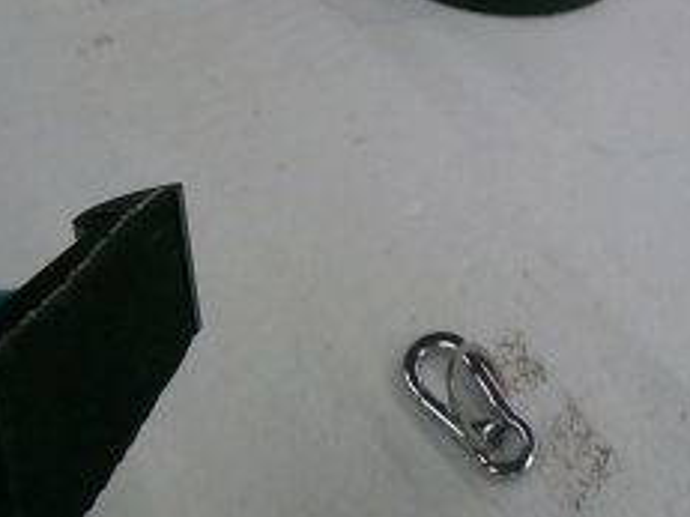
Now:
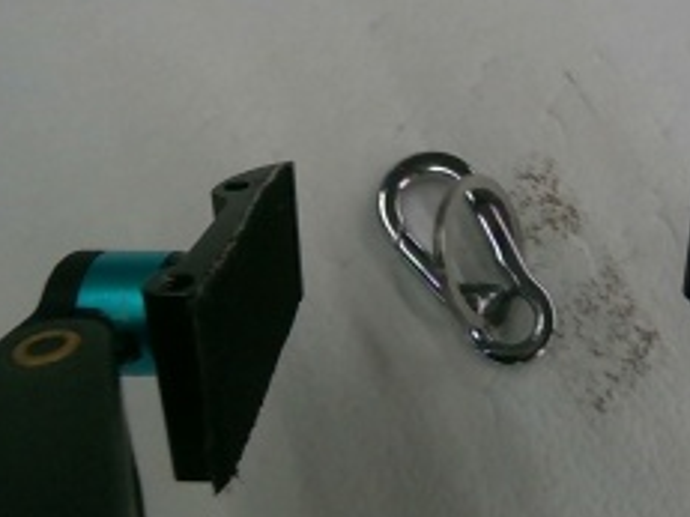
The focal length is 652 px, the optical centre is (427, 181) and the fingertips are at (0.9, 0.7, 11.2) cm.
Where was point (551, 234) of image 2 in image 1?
[526, 384]
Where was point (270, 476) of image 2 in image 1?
out of view
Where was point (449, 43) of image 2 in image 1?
[440, 257]
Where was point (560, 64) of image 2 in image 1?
[517, 265]
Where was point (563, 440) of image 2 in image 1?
out of view
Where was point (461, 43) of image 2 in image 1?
[448, 256]
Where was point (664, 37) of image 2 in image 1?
[586, 241]
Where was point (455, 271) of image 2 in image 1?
[463, 412]
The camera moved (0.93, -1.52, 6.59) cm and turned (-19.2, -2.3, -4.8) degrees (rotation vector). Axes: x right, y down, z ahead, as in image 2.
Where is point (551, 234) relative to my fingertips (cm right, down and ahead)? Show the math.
Same point in image 1: (526, 384)
Lens distortion: small
Without the rotation = (526, 384) rotated by (19.2, 2.3, 4.8) degrees = (540, 168)
Parallax in y = 168 − 234 = -66 px
Pixels from centre = 168 − 181 = -13 px
Depth = (focal length × move down − pixels from centre × move ahead) / parallax = (652 × (-1.52) − (-13) × 6.59) / (-66) = (-991.04 − (-85.67)) / (-66) = -905.37 / (-66) = 13.7 cm
Right of the camera = (x − centre x) × depth / focal length = (551 − 427) × 13.7 / 652 = 2.6 cm
Down from the camera = (y − centre y) × depth / focal length = (234 − 181) × 13.7 / 652 = 1.1 cm
From the fingertips = (right, down, depth) − fingertips = (2.6, 1.1, 13.7) − (0.9, 0.7, 11.2) = (1.7, 0.4, 2.5) cm
Between the fingers? no
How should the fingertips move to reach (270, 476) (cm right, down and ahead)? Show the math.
Same point in image 1: out of view, so can't triangulate
Depth by eye ≈ 12.0 cm
Right of the camera = (x − centre x) × depth / focal length = (270 − 427) × 12.0 / 652 = -2.9 cm
Down from the camera = (y − centre y) × depth / focal length = (476 − 181) × 12.0 / 652 = 5.4 cm
From the fingertips = (right, down, depth) − fingertips = (-2.9, 5.4, 12.0) − (0.9, 0.7, 11.2) = (-3.8, 4.7, 0.8) cm
Between the fingers? no
